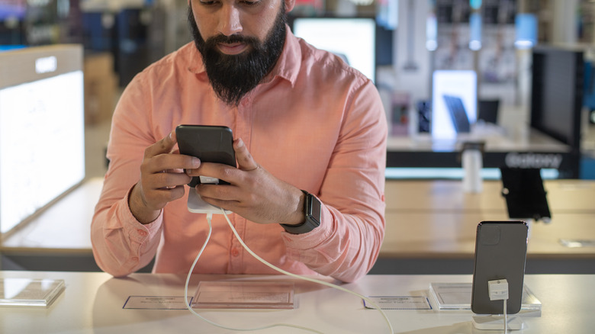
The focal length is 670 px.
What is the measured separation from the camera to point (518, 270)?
3.89 ft

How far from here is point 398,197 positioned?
2586mm

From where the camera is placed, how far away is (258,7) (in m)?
1.41

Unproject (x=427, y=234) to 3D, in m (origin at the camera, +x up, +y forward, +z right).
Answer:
(-0.21, 2.12, 0.41)

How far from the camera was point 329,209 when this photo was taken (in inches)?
51.7

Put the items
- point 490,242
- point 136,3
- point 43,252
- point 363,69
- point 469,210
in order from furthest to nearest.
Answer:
point 136,3 → point 363,69 → point 469,210 → point 43,252 → point 490,242

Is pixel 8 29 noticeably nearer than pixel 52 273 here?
No

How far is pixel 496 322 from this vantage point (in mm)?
1199

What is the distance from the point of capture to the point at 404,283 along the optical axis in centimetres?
143

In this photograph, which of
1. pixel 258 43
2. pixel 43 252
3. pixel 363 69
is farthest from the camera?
pixel 363 69

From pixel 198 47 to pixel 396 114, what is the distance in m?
2.36

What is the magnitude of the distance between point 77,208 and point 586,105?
452 cm

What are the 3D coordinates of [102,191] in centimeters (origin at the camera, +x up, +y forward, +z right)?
(-6, 148, -43)

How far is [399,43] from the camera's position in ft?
14.1

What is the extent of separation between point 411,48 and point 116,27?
6.71 metres

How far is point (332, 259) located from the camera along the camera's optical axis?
52.7 inches

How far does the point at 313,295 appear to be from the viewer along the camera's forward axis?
1.34 m

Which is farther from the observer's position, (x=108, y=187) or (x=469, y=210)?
(x=469, y=210)

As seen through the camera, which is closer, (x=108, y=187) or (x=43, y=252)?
(x=108, y=187)

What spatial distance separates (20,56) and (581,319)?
1725 mm

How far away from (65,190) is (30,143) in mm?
383

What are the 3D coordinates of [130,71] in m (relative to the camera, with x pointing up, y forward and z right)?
(1.44, 10.02, -2.52)

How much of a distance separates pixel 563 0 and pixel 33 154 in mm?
7536
